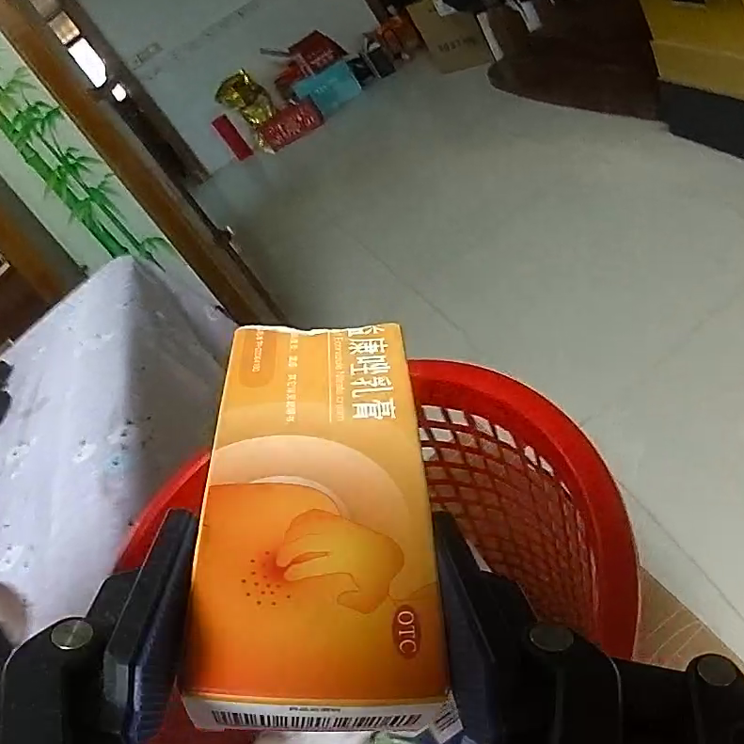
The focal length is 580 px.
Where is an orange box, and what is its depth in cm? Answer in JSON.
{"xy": [313, 621], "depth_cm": 9.5}
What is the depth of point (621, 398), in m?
1.078
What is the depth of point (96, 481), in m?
0.362
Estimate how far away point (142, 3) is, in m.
3.487
